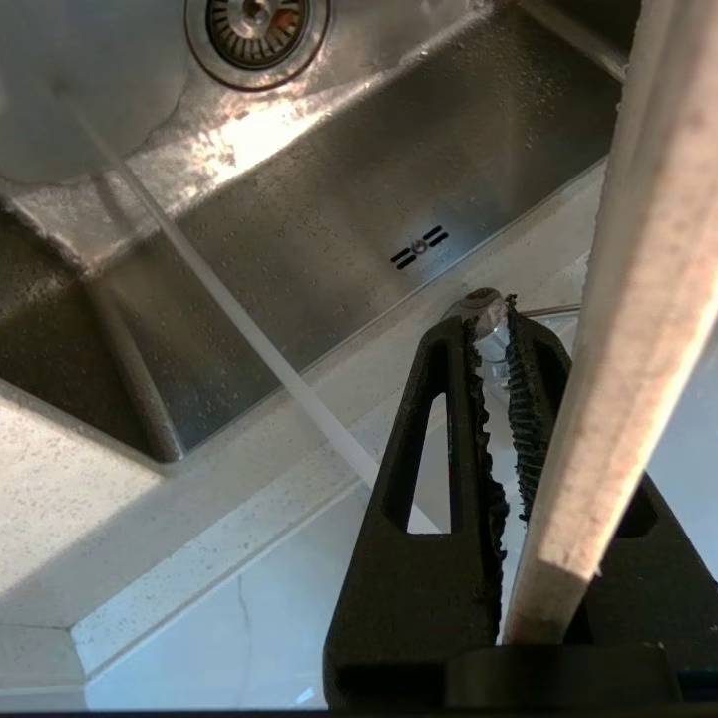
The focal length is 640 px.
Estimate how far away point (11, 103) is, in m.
0.435
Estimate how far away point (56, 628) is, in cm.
51.0
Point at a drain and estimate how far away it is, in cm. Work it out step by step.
Pixel: (253, 36)
Opposite edges: (190, 44), (320, 44)
Apparent span = 320 − 190 = 130 px
Actual span ≈ 10.5 cm
Depth = focal length × actual span ÷ apparent span = 640 × 10.5 ÷ 130 = 51.7 cm
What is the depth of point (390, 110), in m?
0.572
